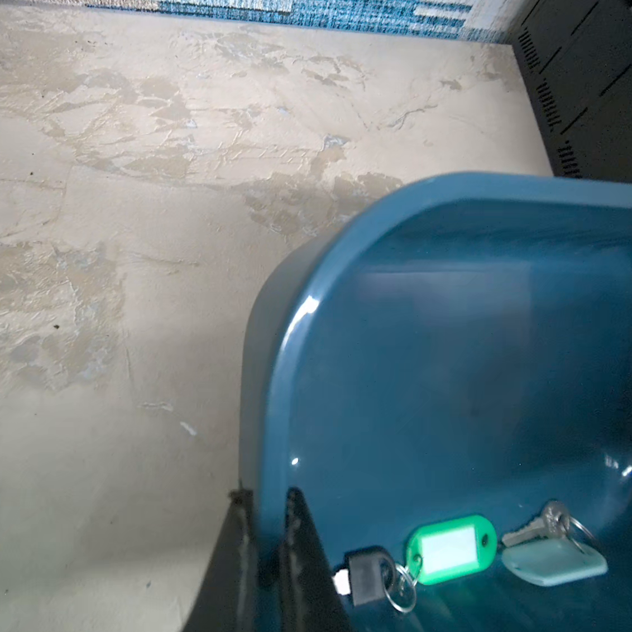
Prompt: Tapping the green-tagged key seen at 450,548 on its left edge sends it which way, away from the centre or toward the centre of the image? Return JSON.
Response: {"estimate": "away from the centre"}

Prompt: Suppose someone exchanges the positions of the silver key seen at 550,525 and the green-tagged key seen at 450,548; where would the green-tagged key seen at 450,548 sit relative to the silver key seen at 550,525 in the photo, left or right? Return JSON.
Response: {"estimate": "right"}

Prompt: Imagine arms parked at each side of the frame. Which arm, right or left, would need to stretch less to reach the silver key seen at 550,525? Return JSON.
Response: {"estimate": "right"}

